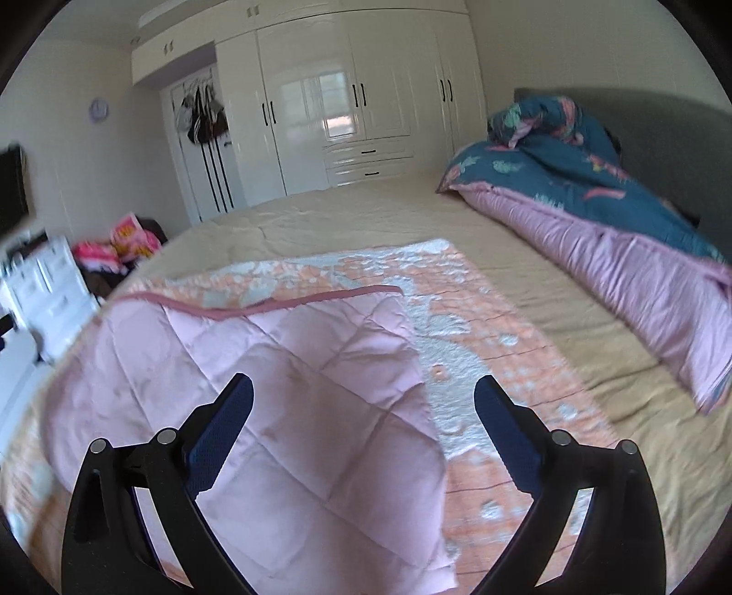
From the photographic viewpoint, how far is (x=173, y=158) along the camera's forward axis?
96.08 inches

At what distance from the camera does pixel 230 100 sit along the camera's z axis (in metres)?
1.828

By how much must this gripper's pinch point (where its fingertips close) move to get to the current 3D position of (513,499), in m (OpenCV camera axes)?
(0.125, 0.130, 0.038)

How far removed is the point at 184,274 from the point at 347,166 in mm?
1972

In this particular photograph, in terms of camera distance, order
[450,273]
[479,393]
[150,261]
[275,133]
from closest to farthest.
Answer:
[479,393] < [450,273] < [150,261] < [275,133]

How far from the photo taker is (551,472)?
0.048 m

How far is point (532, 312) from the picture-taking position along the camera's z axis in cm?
38.0

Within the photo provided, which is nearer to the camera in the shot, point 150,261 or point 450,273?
point 450,273

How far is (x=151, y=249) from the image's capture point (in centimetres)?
170.4

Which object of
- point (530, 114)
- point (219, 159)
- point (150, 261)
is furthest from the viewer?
point (219, 159)

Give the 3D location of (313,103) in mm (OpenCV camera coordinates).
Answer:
(-440, -1695, 1959)

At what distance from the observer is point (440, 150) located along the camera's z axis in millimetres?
2262

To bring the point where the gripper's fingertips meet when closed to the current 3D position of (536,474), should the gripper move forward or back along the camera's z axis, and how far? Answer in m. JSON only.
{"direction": "back", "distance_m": 0.076}

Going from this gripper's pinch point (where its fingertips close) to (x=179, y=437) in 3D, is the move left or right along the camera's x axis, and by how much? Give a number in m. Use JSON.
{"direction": "left", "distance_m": 0.054}

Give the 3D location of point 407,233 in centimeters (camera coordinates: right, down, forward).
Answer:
(11.6, -17.8, 72.9)

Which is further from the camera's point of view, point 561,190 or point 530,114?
point 530,114

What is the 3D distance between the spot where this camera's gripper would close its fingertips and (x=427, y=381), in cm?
20.0

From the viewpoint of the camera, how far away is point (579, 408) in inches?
8.71

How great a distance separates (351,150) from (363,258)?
203.4cm

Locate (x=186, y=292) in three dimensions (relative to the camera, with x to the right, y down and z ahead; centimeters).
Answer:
(-43.1, -2.0, 58.5)

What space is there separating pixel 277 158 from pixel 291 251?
1.944 metres

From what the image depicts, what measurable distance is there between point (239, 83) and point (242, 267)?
2304 millimetres

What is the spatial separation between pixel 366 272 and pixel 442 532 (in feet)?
1.506

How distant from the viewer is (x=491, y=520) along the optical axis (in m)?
0.158

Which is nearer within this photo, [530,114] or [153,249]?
[530,114]

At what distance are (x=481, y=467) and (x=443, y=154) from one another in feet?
8.669

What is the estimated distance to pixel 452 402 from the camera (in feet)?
0.898
